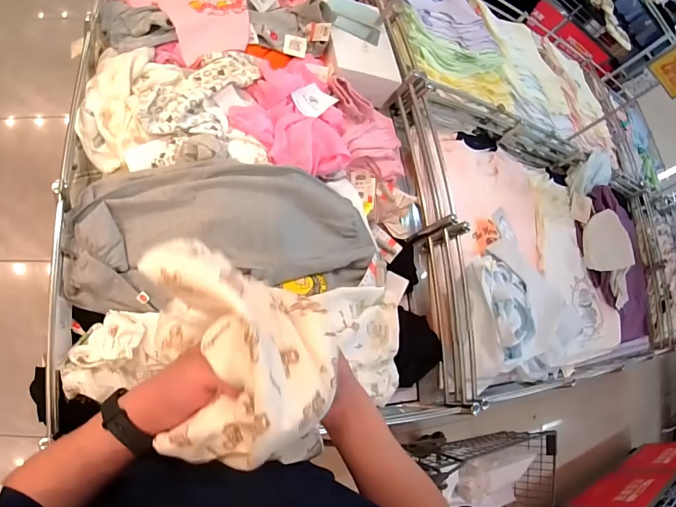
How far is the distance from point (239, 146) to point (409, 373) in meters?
0.562

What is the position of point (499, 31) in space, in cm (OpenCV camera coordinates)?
(75.1, -93.7, 156.2)

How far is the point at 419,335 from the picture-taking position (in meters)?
0.875

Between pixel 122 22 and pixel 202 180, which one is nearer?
pixel 202 180

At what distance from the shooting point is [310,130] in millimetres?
778

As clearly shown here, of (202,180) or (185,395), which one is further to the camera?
(202,180)

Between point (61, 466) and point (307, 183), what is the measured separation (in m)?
0.561

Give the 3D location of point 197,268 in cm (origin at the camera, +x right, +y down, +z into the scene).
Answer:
(-10.1, 1.0, 29.5)

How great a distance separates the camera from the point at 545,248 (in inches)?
49.35

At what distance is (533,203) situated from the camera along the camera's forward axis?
4.155ft

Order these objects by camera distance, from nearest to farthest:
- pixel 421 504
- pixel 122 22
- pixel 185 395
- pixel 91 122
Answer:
pixel 185 395
pixel 421 504
pixel 91 122
pixel 122 22

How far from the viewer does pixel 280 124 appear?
30.03 inches

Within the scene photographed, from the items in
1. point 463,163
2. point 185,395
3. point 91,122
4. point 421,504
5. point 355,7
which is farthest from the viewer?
point 463,163

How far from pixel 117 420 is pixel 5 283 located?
1.196 m

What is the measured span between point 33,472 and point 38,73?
1900 millimetres

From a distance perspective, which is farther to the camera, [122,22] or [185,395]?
[122,22]

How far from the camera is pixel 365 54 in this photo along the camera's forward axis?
3.102ft

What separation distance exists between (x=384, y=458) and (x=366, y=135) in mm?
706

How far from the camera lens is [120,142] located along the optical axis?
0.613 metres

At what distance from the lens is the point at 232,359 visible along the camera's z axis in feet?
0.928

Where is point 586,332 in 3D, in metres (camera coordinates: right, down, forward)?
(0.888, 0.240, 1.281)

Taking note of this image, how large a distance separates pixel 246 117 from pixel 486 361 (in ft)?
2.296

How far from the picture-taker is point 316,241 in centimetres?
71.2
